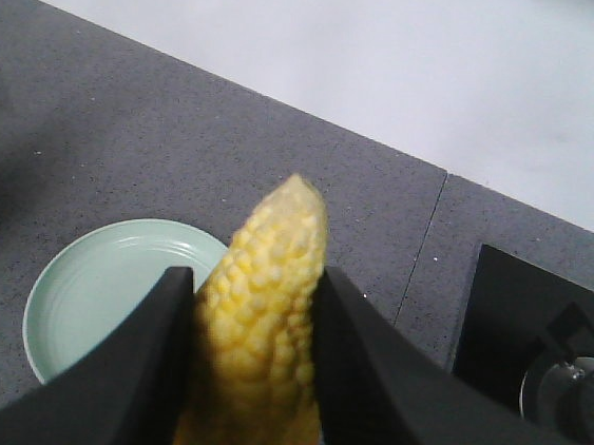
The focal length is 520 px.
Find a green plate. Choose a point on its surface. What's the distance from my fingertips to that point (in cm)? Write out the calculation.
Where the fingertips would meet: at (256, 306), depth ≈ 12.0 cm
Green plate: at (100, 276), depth ≈ 49.7 cm
Ahead = object depth - fingertip depth = 49.7 - 12.0 = 37.7 cm
Right of the fingertips ≈ -14.8 cm
Down from the fingertips ≈ 6.6 cm
Distance = √(ahead² + right² + down²) = √(37.7² + (-14.8)² + 6.6²) = 41.0 cm
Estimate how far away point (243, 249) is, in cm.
11.1
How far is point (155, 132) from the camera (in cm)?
67.0
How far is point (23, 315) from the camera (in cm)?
46.9
